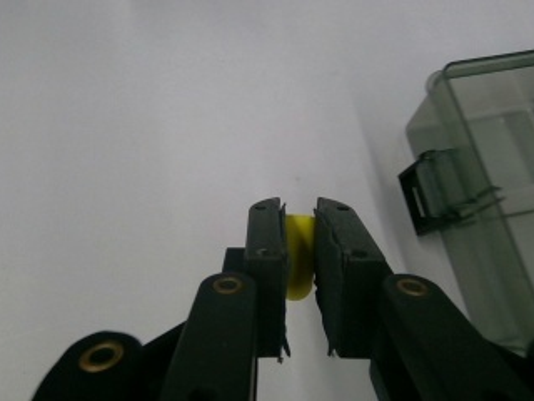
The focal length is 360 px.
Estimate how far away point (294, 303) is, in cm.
14.4
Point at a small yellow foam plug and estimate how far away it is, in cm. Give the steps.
Location: (299, 223)
Edges: (300, 216), (300, 299)
Size in pixels = 299 − 216 = 83 px
True size ≈ 2.2 cm
Depth = focal length × true size / size in pixels = 360 × 2.2 / 83 = 9.5 cm
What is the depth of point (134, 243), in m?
0.15
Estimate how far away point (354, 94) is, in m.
0.17
